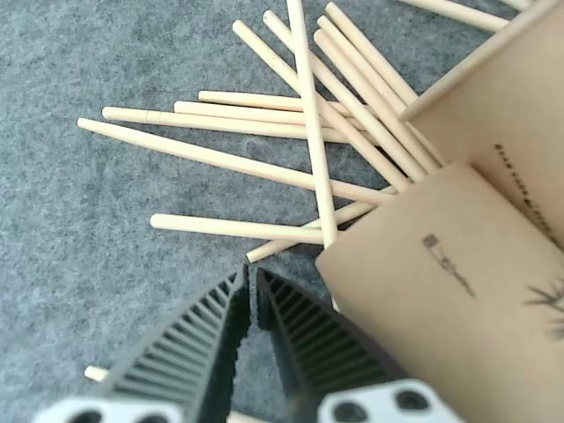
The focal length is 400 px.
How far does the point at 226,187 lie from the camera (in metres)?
0.16

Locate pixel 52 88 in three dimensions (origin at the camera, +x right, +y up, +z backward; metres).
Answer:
(-0.104, 0.057, -0.182)

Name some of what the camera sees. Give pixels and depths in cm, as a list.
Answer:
- cup [450, 300]: 9.7 cm

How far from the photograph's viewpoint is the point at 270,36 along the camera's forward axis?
0.18m

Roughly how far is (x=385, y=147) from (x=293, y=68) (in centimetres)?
5.7

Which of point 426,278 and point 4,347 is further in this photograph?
point 4,347

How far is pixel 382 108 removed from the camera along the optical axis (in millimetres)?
154

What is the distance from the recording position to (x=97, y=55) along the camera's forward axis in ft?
0.61

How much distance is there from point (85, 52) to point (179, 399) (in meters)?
0.17

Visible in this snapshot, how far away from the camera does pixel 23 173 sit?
173 millimetres

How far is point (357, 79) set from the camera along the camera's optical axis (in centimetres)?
16.0

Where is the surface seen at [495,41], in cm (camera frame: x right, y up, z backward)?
(5.2, 4.1, -9.6)

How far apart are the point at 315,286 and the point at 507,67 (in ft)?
0.31

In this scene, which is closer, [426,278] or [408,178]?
[426,278]

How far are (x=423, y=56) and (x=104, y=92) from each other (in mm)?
142

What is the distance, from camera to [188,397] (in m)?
0.08

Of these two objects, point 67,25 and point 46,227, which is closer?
point 46,227

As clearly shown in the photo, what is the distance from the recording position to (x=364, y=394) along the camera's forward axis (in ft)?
0.25
